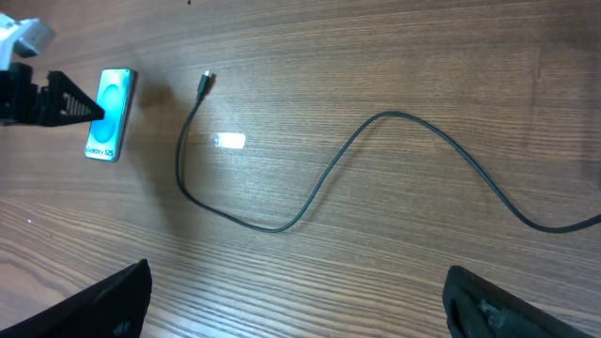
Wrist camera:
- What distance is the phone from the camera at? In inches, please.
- 18.2in
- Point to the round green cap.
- round green cap not found
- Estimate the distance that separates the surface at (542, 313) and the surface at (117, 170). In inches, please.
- 19.7in
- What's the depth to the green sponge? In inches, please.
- can't see any green sponge
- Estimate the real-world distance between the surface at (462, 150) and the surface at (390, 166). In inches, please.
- 2.6in
